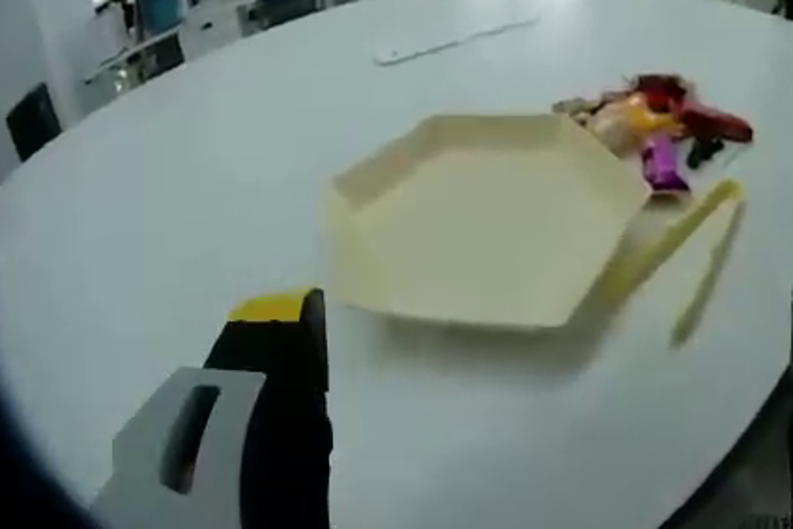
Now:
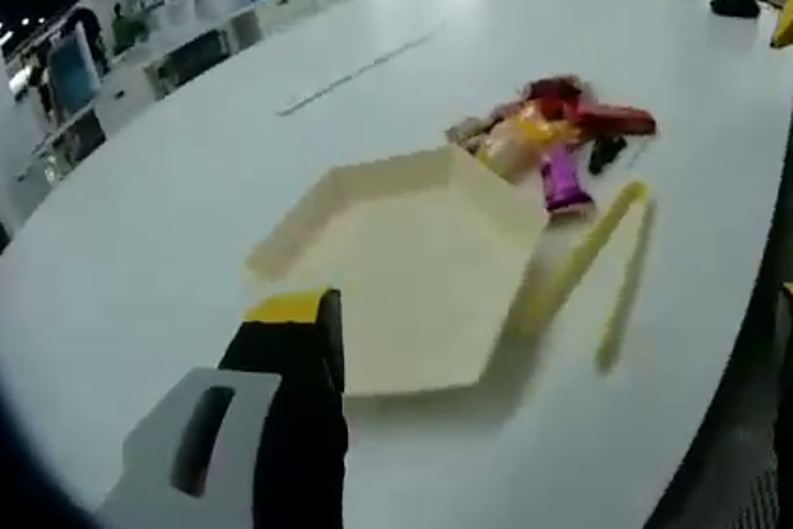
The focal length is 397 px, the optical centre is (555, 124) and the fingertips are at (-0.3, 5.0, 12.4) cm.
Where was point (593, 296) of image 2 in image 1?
[677, 274]
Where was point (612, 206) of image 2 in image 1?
[706, 197]
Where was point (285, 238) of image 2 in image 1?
[379, 168]
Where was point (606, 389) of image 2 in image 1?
[679, 359]
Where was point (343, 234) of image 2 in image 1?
[437, 177]
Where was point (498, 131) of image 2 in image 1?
[605, 112]
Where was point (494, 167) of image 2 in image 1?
[602, 140]
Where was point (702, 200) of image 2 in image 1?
[788, 208]
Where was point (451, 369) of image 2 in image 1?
[538, 311]
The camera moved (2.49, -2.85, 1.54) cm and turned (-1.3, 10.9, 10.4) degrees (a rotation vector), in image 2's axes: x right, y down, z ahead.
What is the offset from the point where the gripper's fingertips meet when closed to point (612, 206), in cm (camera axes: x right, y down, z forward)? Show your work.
Match in image 1: (706, 197)
Lens distortion: small
Without the rotation = (706, 197) rotated by (1.3, -10.9, -10.4) degrees = (634, 164)
Shift in y = 164 − 206 = -42 px
Pixels from centre = 164 − 124 = 40 px
Depth = (focal length × move down − pixels from centre × move ahead) / shift = (397 × (-2.85) − 40 × 1.54) / (-42) = (-1131.45 − 61.6) / (-42) = -1193.05 / (-42) = 28.4 cm
Right of the camera ≈ 4.2 cm
Down from the camera ≈ 6.0 cm
From the fingertips = (right, down, depth) − fingertips = (4.2, 6.0, 28.4) − (-0.3, 5.0, 12.4) = (4.5, 1.0, 16.0) cm
Would closing now pinch that exact spot? no
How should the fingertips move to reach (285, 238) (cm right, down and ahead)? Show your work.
Match in image 1: (379, 168)
Lens distortion: too large to triangulate
Depth ≈ 24.4 cm
Right of the camera ≈ -20.8 cm
Down from the camera ≈ 8.8 cm
From the fingertips = (right, down, depth) − fingertips = (-20.8, 8.8, 24.4) − (-0.3, 5.0, 12.4) = (-20.5, 3.8, 12.0) cm
Would closing now pinch that exact spot? no
